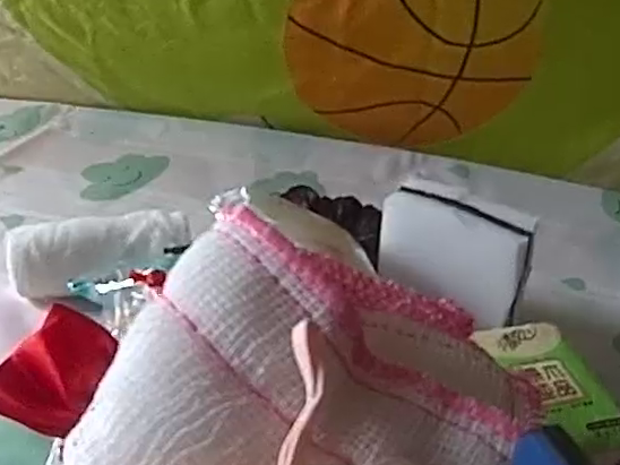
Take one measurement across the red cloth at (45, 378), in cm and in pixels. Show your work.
True size ≈ 3.5 cm
Endpoints: (17, 422), (87, 315)
Size in the image = √((87 - 17)² + (422 - 315)²) = 128 px
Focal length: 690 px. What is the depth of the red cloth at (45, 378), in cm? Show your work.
Depth = focal length · true size / size in the image = 690 · 3.5 / 128 = 18.9 cm
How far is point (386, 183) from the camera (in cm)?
39.8
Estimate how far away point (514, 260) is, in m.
0.23
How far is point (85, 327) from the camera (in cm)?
18.8
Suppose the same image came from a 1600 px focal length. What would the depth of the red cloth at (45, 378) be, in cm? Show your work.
Depth = focal length · true size / size in the image = 1600 · 3.5 / 128 = 43.8 cm
